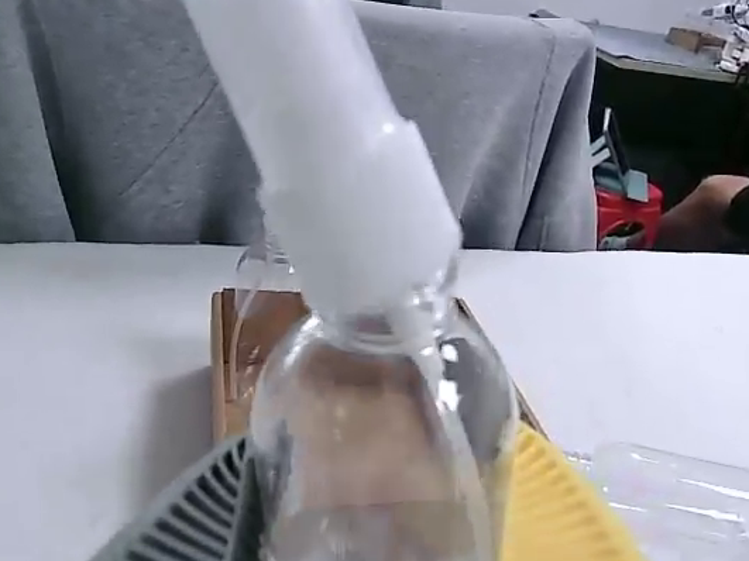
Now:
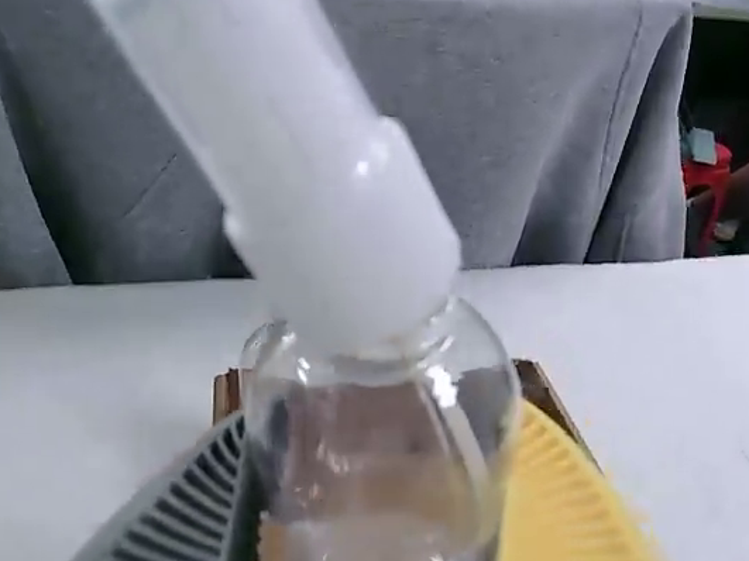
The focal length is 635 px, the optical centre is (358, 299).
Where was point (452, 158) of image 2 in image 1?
hidden
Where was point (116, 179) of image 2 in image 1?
[124, 156]
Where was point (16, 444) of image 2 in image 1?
[38, 360]
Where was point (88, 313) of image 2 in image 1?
[91, 270]
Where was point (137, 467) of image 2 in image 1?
[140, 379]
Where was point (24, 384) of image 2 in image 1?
[41, 318]
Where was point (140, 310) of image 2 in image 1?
[136, 270]
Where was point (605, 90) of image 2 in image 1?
[526, 107]
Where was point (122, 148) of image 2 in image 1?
[131, 130]
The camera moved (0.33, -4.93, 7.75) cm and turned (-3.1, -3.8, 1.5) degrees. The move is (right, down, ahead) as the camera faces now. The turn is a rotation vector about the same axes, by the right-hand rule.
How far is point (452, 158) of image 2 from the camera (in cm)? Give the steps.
Same point in image 1: hidden, so can't triangulate
Depth by eye ≈ 40.1 cm
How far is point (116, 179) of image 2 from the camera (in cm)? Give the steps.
Same point in image 1: (124, 156)
Lens distortion: small
With the camera's turn undone = (124, 156) rotated by (3.1, 3.8, -1.5) degrees = (164, 129)
Disparity in y = 129 - 179 = -50 px
Pixels from centre = 129 - 299 = -170 px
Depth = (focal length · move down - pixels from centre · move ahead) / disparity = (635 · (-4.93) - (-170) · 7.75) / (-50) = (-3130.55 - (-1317.5)) / (-50) = -1813.05 / (-50) = 36.3 cm
